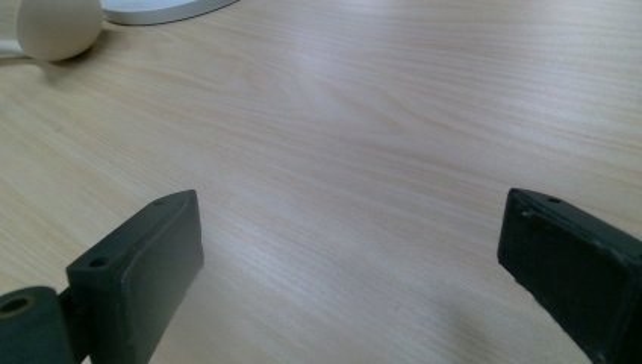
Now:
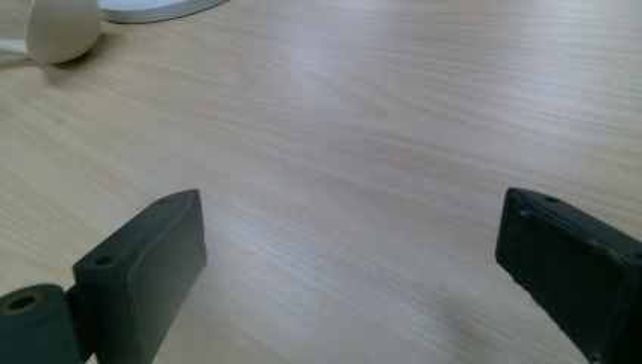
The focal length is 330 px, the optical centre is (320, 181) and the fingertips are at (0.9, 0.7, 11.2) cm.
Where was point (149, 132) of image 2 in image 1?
[150, 144]
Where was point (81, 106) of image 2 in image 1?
[81, 113]
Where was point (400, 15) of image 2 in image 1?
[414, 21]
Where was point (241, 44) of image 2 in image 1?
[249, 50]
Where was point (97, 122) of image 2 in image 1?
[97, 131]
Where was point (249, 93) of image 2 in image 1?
[256, 103]
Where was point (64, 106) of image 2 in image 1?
[63, 113]
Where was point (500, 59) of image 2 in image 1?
[513, 71]
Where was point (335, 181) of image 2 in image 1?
[347, 203]
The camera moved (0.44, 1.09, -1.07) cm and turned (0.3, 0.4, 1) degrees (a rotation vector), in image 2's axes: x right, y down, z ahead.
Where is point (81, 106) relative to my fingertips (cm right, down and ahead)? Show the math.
In image 1: (81, 113)
Lens distortion: small
Without the rotation = (81, 113) rotated by (-0.3, -0.4, -1) degrees = (77, 119)
Parallax in y = 119 - 106 = 13 px
Pixels from centre = 119 - 181 = -62 px
Depth = (focal length · move down - pixels from centre · move ahead) / parallax = (330 · 1.09 - (-62) · (-1.07)) / 13 = (359.7 - 66.34) / 13 = 293.36 / 13 = 22.6 cm
Right of the camera ≈ -16.6 cm
Down from the camera ≈ -5.2 cm
Offset = (right, down, depth) - fingertips = (-16.6, -5.2, 22.6) - (0.9, 0.7, 11.2) = (-17.5, -5.9, 11.4) cm
Between the fingers? no
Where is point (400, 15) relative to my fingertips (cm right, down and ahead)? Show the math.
In image 1: (414, 21)
Lens distortion: small
Without the rotation = (414, 21) rotated by (-0.3, -0.4, -1) degrees = (409, 22)
Parallax in x = 409 - 400 = 9 px, too small to triangulate
Depth ≈ 25.1 cm
Right of the camera = (x - centre x) · depth / focal length = (400 - 320) · 25.1 / 330 = 6.1 cm
Down from the camera = (y - centre y) · depth / focal length = (15 - 181) · 25.1 / 330 = -12.6 cm
Offset = (right, down, depth) - fingertips = (6.1, -12.6, 25.1) - (0.9, 0.7, 11.2) = (5.2, -13.3, 13.9) cm
Between the fingers? no
